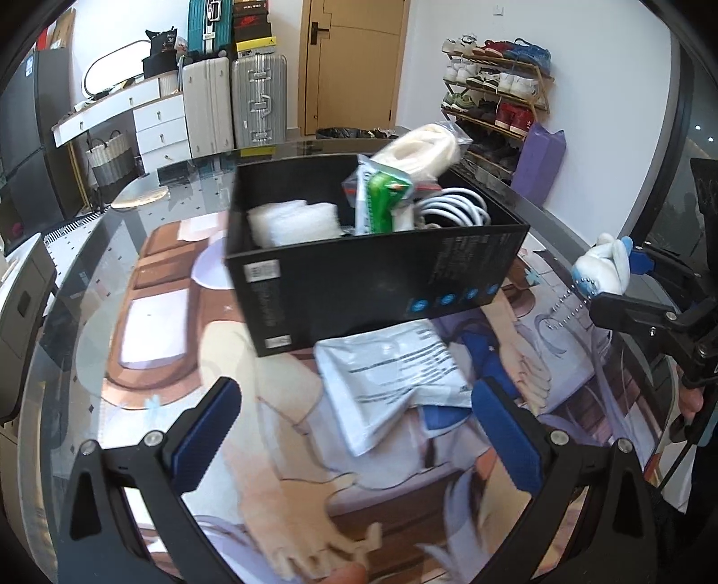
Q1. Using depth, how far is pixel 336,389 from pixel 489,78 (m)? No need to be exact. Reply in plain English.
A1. Pixel 489,78 lies at a distance from pixel 336,389 of about 1.71 metres.

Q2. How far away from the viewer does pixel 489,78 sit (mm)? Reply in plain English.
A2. Pixel 489,78 has a depth from the camera of 1024 millimetres.

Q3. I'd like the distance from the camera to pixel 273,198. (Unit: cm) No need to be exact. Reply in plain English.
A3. The z-distance from the camera to pixel 273,198 is 21 centimetres.

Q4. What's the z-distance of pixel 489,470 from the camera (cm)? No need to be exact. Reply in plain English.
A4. Pixel 489,470 has a depth from the camera of 12 centimetres.

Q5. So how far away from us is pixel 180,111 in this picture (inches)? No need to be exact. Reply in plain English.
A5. Looking through the camera, pixel 180,111 is about 44 inches away.

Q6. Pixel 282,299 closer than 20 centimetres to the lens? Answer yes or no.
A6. yes

